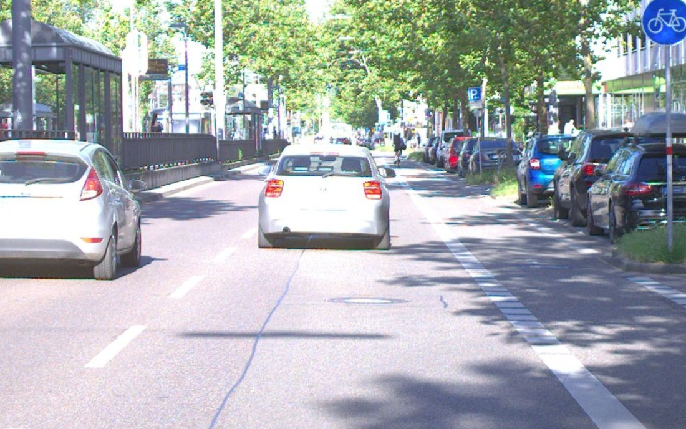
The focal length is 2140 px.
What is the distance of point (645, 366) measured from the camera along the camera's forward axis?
14440mm

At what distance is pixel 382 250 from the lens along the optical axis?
26.7m

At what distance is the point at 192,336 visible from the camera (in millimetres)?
15725

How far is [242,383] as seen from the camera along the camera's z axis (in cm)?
1318

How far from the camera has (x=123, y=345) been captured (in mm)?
15071

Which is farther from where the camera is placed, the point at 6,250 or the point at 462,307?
the point at 6,250

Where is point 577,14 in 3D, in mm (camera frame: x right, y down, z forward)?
(5432, -4590, 49217)

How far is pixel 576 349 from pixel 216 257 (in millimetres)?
10018

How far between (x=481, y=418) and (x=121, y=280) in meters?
10.2

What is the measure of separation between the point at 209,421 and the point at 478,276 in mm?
11633

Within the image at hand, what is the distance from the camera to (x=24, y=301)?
61.2ft

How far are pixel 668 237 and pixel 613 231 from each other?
6.81 metres

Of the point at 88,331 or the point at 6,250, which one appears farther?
the point at 6,250

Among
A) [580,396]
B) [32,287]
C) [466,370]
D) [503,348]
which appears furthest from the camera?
[32,287]

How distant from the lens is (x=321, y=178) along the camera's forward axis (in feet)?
90.4

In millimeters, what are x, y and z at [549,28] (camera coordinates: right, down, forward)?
(4694, -4204, 48383)

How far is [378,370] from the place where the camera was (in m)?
13.9

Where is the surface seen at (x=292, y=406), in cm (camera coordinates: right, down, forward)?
(-28, 107, 1196)

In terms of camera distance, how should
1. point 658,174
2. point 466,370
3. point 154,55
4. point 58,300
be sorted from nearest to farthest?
point 466,370, point 58,300, point 658,174, point 154,55

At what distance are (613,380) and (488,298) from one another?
241 inches

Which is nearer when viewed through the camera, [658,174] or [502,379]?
[502,379]

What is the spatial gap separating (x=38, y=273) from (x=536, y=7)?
30.0 metres

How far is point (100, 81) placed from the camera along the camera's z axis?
138ft
